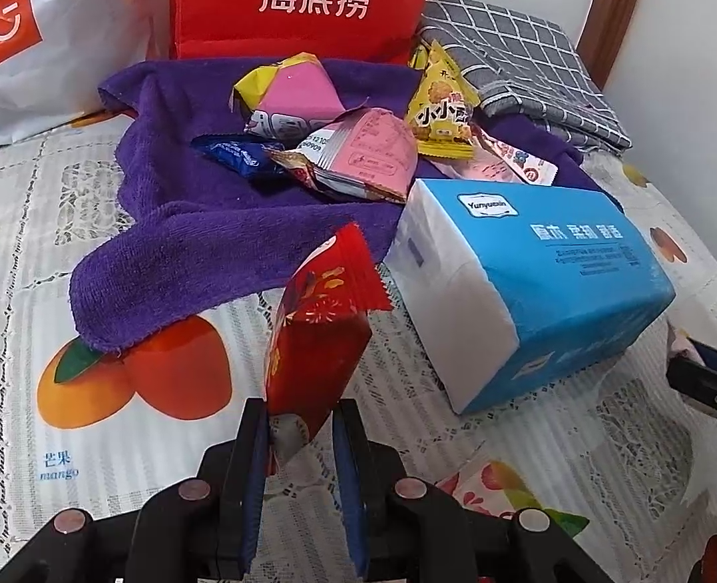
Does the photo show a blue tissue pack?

Yep.

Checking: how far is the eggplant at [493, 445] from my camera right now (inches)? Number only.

Not in view.

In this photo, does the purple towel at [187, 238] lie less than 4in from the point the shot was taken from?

Nope.

